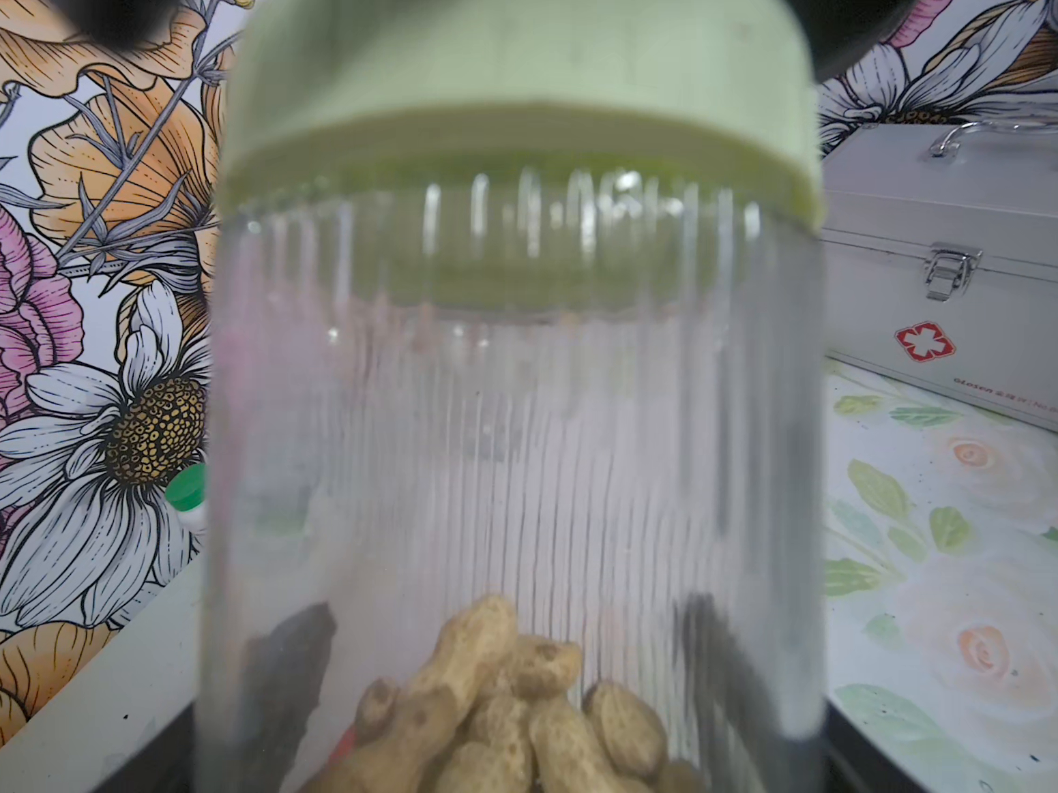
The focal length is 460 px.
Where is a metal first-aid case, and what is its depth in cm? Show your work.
Location: (1007, 272)
Opposite edges: (1000, 413), (1005, 128)
Apparent size = sqrt((1005 - 1000)^2 + (413 - 128)^2) = 285 px
True size ≈ 22.5 cm
Depth = focal length * true size / apparent size = 460 * 22.5 / 285 = 36.3 cm
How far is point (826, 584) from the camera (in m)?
0.327
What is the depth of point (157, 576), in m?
0.476
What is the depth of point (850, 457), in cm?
39.3
